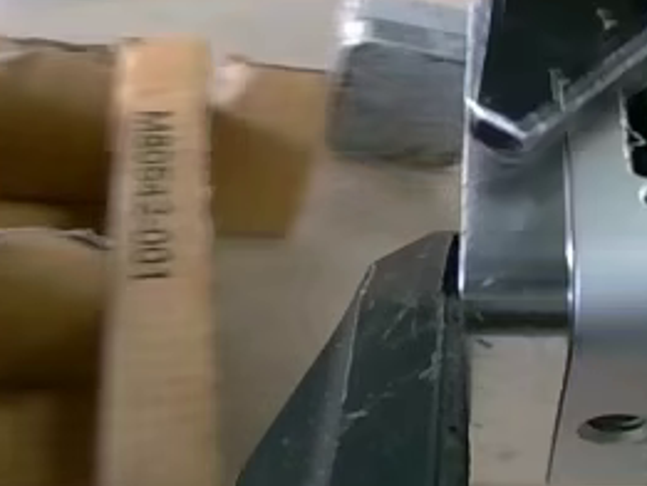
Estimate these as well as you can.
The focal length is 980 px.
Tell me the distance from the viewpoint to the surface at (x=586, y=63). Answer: 0.088 m
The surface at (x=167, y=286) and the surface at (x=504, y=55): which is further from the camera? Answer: the surface at (x=167, y=286)
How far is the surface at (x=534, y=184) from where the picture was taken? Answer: 0.087 m
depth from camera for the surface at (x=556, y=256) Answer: 0.083 m
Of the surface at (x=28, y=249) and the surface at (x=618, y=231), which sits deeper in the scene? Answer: the surface at (x=28, y=249)
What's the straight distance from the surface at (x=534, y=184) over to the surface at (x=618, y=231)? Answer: 0.009 m
